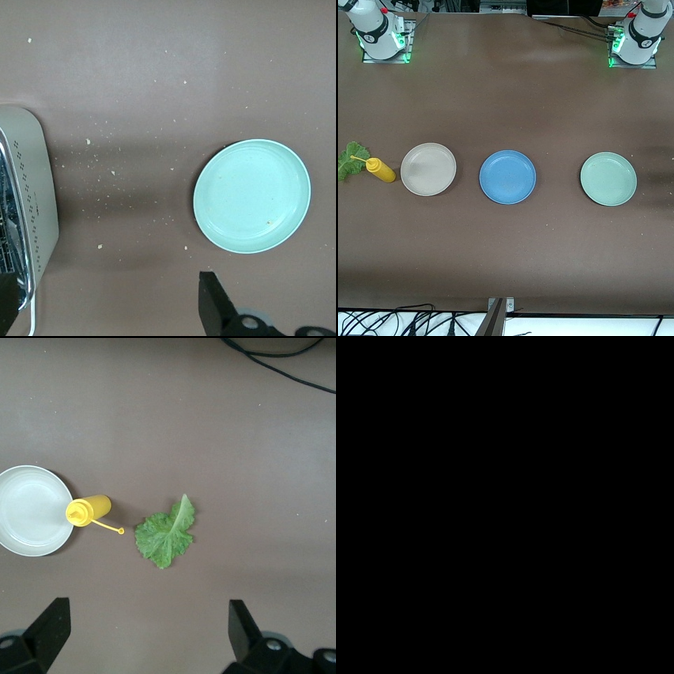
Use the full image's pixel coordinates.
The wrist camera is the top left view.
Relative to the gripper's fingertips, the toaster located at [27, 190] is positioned eleven centimetres to the left, one centimetre up and twenty centimetres forward.
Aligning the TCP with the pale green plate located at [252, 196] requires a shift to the right.
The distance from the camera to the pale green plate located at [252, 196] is fifty-two centimetres.
